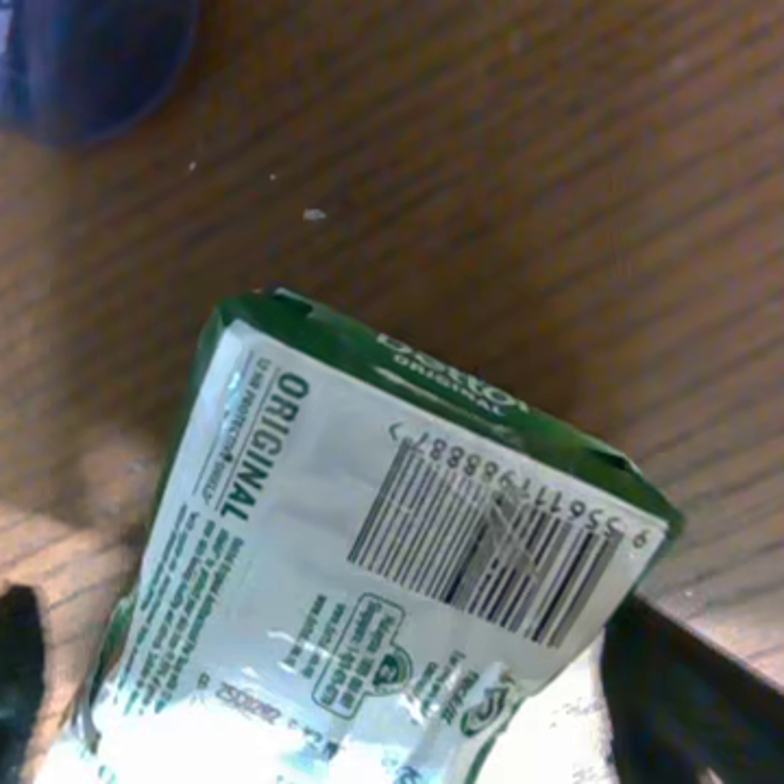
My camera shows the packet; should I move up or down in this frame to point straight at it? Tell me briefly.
Needs to go up.
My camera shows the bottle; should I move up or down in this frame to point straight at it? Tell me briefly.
Needs to go up.
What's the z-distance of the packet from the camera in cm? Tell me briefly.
Looks like 7.3 cm.
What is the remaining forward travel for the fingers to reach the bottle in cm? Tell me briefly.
3.2 cm ahead.
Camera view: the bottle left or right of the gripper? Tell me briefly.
Left.
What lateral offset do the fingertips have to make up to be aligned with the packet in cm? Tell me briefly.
Close to 0.9 cm right.
